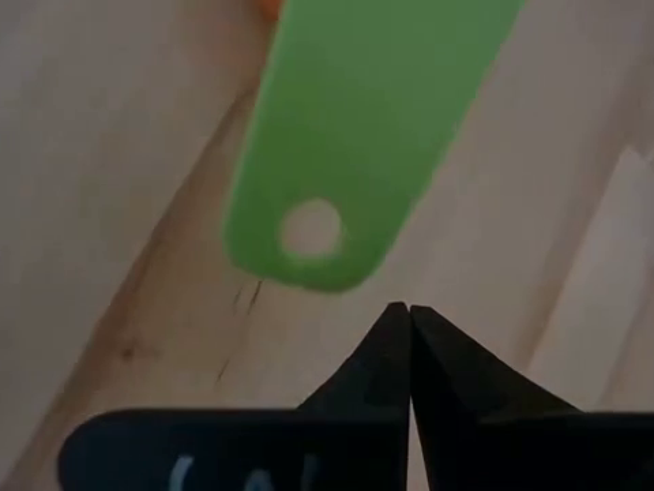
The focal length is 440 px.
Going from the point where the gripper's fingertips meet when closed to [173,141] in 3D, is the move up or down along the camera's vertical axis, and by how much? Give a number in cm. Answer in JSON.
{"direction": "up", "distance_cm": 4.8}

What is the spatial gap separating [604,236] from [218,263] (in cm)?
15.7

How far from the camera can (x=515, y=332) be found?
162mm

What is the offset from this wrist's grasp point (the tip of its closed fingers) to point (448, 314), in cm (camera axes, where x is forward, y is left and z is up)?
(4.4, -2.1, -0.4)

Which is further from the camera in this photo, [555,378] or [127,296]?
[555,378]

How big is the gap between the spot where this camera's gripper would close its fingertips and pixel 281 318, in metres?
0.042

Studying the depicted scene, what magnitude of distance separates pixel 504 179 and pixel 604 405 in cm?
11.3

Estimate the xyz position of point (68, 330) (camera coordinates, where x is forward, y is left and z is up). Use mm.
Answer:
(115, 63, -21)

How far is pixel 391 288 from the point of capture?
0.144 m

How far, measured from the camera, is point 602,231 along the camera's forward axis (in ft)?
0.577

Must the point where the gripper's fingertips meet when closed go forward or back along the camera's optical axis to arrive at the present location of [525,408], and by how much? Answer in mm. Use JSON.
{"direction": "back", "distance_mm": 52}

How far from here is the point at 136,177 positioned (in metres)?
0.118

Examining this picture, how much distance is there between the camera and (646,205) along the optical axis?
18.5cm

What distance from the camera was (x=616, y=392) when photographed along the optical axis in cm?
18.3

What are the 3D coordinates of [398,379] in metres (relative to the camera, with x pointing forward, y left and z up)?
(0.066, -0.011, -0.020)

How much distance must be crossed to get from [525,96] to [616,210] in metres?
0.068

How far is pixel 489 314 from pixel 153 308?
0.368 ft

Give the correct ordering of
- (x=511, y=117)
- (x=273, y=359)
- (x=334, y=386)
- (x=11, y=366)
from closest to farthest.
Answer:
(x=334, y=386), (x=11, y=366), (x=273, y=359), (x=511, y=117)

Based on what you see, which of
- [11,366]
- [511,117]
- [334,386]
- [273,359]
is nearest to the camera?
[334,386]

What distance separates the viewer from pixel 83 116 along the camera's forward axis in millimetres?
114

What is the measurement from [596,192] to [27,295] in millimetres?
196

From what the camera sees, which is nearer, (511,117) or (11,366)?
(11,366)

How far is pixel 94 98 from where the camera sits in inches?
4.50

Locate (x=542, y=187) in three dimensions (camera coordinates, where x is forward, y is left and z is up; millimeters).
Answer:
(163, -84, 23)

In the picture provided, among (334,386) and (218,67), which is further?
(218,67)

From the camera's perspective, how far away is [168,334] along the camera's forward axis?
12.2 centimetres
